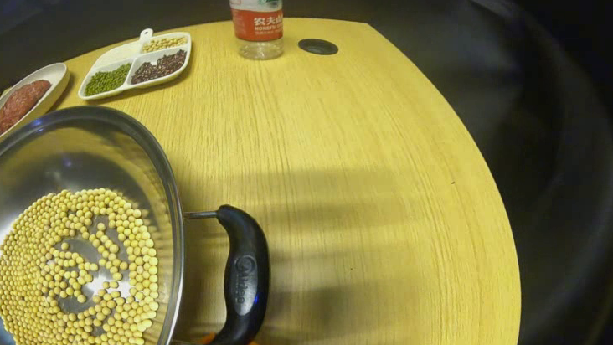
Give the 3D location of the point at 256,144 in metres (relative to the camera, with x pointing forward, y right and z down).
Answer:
(0.241, -0.044, -0.029)

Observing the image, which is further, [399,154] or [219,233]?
[399,154]

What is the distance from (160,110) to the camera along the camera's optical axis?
0.849ft

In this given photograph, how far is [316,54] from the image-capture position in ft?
1.145

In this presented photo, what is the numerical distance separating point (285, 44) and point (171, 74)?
17.3cm

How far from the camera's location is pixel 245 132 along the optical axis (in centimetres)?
24.8

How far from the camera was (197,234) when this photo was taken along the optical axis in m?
0.182

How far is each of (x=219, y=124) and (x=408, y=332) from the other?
266 millimetres

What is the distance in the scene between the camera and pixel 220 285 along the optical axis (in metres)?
0.163

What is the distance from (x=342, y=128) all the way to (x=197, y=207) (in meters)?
0.162

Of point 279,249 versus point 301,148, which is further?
point 301,148

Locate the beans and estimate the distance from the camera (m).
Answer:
(74, 279), 0.132 m

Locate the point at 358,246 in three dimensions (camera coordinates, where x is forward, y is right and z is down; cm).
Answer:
(19.7, 4.2, 6.1)

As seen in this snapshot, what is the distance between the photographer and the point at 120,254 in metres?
0.154

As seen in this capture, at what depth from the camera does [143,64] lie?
30.1 cm

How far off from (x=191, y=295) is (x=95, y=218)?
0.364 feet

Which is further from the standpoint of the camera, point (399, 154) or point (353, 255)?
point (399, 154)

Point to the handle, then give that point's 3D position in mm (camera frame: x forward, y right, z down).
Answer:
[243,277], at (106, -26, 52)

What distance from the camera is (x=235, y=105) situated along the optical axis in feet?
0.886
